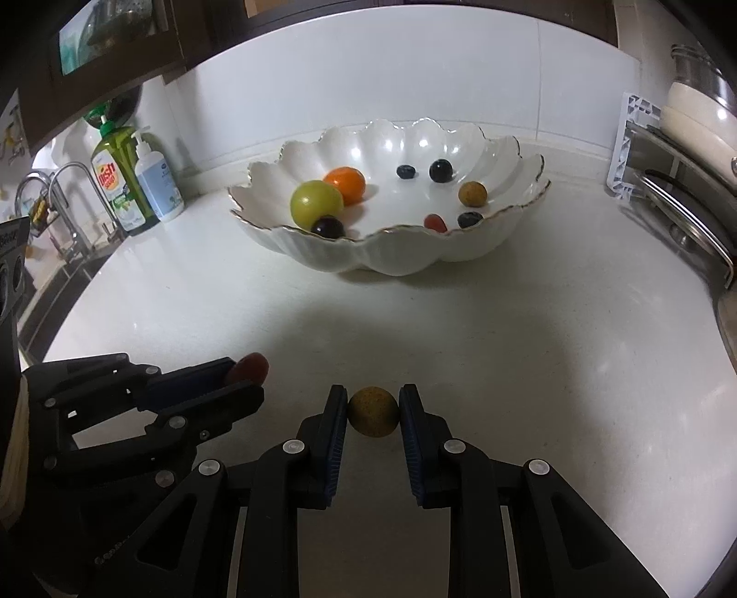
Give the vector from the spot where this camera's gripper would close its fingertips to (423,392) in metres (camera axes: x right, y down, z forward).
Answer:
(0.027, 0.006, 0.022)

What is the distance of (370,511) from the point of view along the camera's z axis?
113mm

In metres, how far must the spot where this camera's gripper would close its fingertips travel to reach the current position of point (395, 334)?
0.057

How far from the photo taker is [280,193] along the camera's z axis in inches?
10.74

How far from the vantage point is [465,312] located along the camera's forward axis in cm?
18.3

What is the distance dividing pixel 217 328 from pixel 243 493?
0.557ft

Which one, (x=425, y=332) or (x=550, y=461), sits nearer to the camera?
(x=550, y=461)

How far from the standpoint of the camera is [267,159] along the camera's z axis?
15.15 inches

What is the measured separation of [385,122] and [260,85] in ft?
0.672

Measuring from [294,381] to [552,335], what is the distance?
168 mm

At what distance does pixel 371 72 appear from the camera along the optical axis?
0.911 ft

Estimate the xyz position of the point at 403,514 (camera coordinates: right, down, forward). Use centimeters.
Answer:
(1.5, 9.4, 11.0)

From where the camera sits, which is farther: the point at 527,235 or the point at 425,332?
the point at 527,235

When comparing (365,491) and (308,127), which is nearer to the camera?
(365,491)

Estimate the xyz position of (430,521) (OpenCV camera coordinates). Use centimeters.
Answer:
(2.7, 9.6, 10.6)

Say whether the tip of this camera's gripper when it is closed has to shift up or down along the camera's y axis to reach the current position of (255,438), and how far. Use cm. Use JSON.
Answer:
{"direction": "down", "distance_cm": 3.4}

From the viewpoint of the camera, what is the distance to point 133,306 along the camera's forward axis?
9.77 inches

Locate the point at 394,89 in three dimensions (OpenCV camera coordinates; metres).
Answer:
(0.030, -0.308, 0.295)

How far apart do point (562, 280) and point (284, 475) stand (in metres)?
0.227

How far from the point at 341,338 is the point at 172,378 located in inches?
4.17

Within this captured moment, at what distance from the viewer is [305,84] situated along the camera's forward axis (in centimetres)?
29.6

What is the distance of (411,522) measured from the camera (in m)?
0.107

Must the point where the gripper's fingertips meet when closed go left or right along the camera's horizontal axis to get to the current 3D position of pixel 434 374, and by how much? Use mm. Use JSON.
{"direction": "right", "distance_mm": 34}

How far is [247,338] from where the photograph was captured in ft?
0.633

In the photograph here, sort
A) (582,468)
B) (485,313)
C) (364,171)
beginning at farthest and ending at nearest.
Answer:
(364,171) > (485,313) > (582,468)

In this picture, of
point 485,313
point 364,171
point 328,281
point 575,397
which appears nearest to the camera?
point 575,397

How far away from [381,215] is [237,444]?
0.744ft
